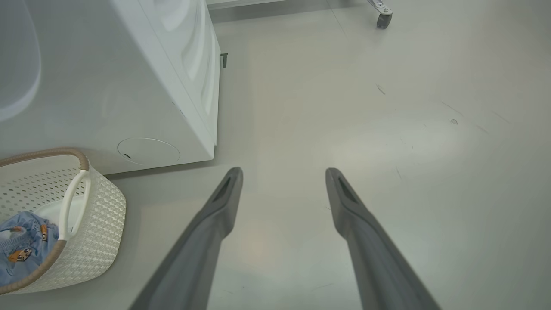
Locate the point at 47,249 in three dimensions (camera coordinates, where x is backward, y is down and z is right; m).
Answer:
(-0.358, 0.175, -0.413)

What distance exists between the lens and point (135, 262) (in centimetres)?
38.1

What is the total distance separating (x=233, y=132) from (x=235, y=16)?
24.32 inches

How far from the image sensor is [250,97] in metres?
0.597

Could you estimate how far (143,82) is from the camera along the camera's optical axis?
0.278m

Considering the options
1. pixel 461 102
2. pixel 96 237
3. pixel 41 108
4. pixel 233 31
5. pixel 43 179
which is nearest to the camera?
pixel 41 108

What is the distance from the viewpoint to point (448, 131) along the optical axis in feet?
1.635

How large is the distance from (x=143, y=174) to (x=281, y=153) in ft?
1.064

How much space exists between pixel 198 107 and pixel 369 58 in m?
0.567

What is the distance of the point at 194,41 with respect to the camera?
429 millimetres

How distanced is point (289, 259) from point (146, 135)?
0.331 m

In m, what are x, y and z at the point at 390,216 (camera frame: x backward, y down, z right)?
(-0.389, 0.119, 0.218)

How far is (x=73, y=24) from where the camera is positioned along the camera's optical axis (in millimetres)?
207

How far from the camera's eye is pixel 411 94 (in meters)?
0.574

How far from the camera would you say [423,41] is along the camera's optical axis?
707 mm

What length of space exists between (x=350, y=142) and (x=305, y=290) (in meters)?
0.322

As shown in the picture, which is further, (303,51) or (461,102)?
(303,51)

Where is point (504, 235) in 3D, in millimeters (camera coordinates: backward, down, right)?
(-352, 148, 416)

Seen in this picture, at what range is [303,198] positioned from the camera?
422mm

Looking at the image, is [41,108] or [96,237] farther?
[96,237]

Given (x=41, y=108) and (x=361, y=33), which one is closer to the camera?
(x=41, y=108)

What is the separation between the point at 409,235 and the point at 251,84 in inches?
21.06

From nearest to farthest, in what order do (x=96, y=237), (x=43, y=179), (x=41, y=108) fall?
1. (x=41, y=108)
2. (x=96, y=237)
3. (x=43, y=179)
